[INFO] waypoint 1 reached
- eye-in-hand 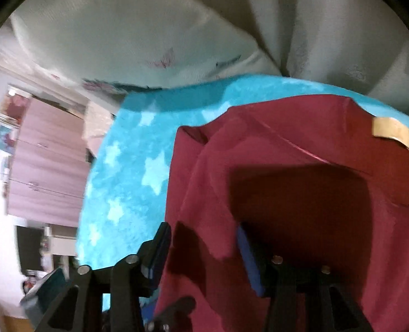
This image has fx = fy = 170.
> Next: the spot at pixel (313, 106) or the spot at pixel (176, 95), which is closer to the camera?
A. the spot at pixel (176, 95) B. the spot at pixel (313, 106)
B. the spot at pixel (313, 106)
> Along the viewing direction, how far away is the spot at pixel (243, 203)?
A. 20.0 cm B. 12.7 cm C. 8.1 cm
B. 12.7 cm
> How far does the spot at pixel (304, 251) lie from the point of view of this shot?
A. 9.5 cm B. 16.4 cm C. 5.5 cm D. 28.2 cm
A. 9.5 cm
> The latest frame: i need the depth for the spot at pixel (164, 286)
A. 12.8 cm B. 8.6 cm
A. 12.8 cm
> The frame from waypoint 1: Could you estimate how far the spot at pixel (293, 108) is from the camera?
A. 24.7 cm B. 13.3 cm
B. 13.3 cm
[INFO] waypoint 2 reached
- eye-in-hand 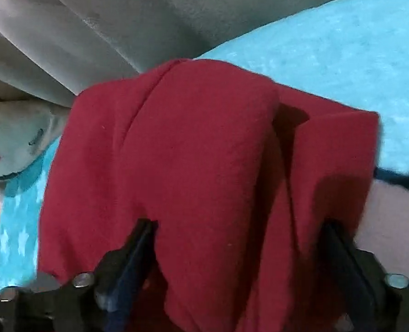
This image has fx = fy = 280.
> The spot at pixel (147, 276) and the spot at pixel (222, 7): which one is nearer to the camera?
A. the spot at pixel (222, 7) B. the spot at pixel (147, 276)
B. the spot at pixel (147, 276)
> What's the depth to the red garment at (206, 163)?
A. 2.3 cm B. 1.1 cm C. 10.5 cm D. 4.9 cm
C. 10.5 cm
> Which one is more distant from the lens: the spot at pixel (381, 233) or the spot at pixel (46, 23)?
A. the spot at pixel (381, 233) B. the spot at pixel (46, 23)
B. the spot at pixel (46, 23)
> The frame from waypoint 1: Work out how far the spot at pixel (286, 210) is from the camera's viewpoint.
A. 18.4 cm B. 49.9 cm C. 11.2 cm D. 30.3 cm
C. 11.2 cm
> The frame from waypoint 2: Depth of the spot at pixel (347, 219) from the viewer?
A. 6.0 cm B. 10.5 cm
B. 10.5 cm
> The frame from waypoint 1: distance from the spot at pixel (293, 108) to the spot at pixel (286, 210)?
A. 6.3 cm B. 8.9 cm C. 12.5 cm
B. 8.9 cm
